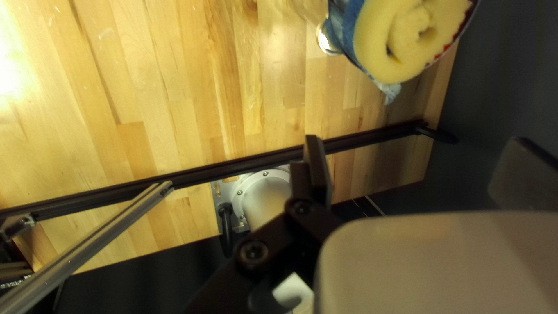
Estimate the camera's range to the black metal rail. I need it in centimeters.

About 43.3 cm

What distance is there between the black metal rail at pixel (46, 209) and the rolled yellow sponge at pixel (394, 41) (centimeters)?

About 48.7 cm

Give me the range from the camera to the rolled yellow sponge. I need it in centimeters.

About 25.2 cm

